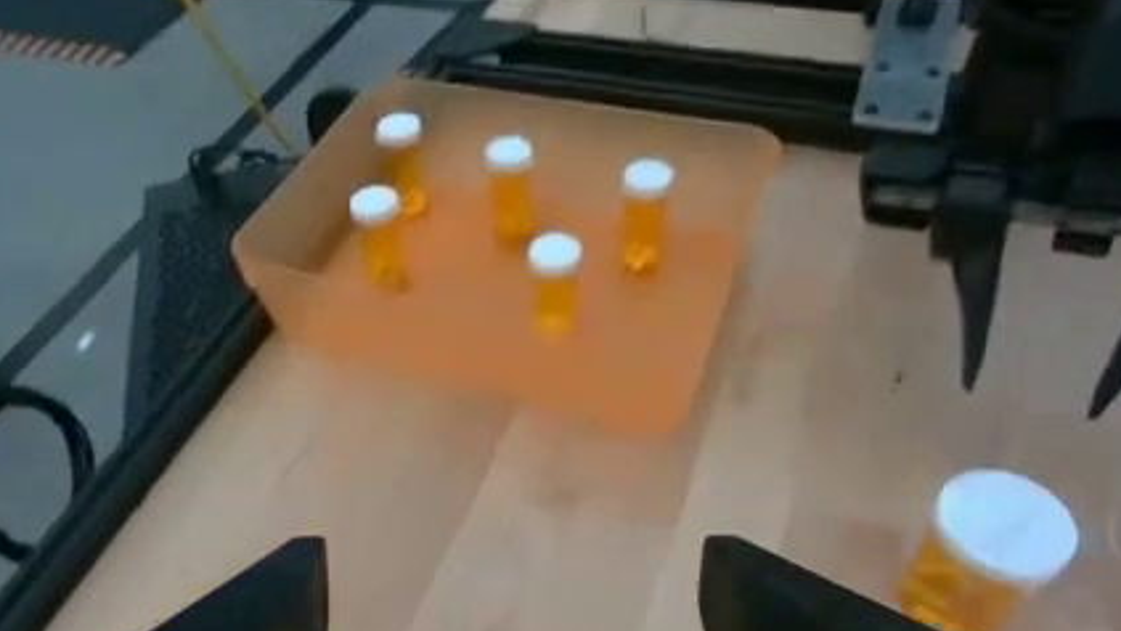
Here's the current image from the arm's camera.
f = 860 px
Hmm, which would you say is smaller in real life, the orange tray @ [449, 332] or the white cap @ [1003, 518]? The white cap.
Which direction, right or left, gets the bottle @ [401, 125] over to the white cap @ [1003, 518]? Right.
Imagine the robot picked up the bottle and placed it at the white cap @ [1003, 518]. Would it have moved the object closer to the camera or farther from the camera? Closer.
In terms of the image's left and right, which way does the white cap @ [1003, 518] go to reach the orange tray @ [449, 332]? Left.
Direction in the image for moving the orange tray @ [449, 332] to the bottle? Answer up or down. Up.
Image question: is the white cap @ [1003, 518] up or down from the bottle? Down.
